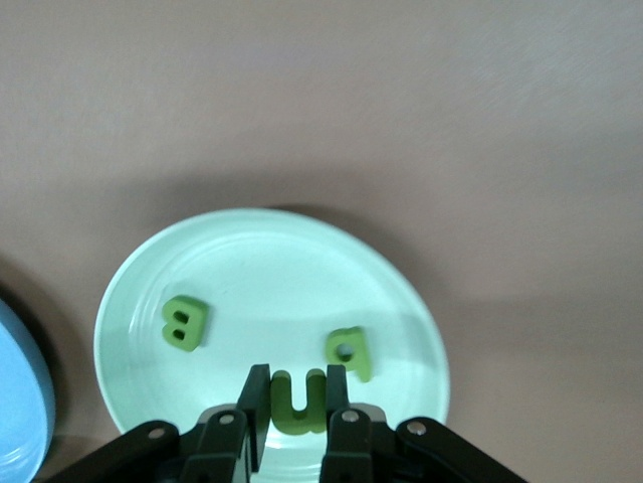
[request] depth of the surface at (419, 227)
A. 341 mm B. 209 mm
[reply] B
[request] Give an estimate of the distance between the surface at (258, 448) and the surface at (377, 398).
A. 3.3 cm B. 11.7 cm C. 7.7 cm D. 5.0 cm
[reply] B
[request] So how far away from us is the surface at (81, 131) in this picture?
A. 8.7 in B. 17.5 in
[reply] A
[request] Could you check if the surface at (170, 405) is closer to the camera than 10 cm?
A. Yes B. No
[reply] B
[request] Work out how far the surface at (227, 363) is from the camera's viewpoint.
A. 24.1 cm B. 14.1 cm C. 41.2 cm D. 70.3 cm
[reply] A
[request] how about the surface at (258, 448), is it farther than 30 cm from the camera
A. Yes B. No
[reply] B
